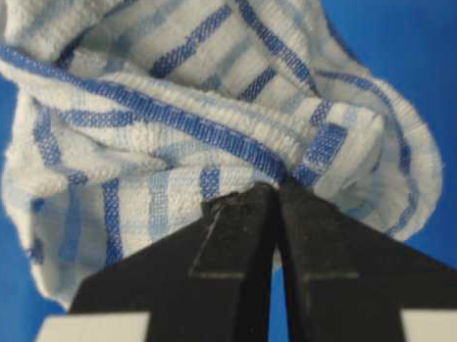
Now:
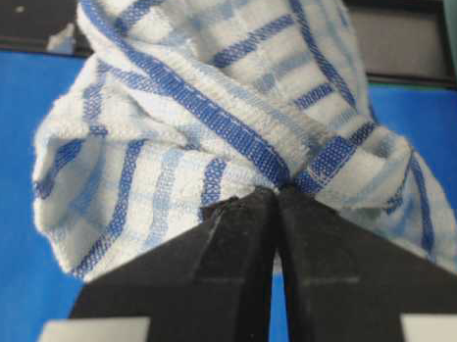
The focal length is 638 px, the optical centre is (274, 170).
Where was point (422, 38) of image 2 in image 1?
out of view
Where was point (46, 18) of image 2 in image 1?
out of view
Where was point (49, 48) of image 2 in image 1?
out of view
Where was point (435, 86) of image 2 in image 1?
out of view
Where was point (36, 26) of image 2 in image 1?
out of view
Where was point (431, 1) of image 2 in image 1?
out of view
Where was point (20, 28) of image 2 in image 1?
out of view
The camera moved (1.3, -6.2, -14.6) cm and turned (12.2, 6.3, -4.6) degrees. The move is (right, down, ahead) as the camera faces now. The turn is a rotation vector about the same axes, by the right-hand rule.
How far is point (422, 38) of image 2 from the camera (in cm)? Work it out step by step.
Match in image 1: out of view, so can't triangulate
Depth: about 83.0 cm
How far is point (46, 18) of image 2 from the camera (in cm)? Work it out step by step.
Match in image 1: out of view, so can't triangulate
Depth: about 73.4 cm
